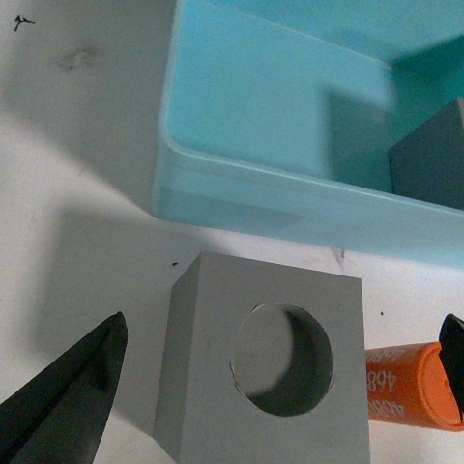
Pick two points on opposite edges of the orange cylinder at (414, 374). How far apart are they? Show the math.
Physical span ≈ 4.3 cm
Edge pixels: (412, 344), (419, 427)
Span in the image = √((419 - 412)² + (427 - 344)²) = 83 px
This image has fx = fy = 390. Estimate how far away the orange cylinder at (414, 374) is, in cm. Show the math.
Depth = focal length × physical span / span in the image = 390 × 4.3 / 83 = 20.2 cm
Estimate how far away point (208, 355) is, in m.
0.163
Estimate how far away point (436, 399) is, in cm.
19.4
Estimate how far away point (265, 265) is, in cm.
18.8
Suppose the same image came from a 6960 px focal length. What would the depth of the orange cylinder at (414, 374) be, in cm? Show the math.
Depth = focal length × physical span / span in the image = 6960 × 4.3 / 83 = 360.6 cm
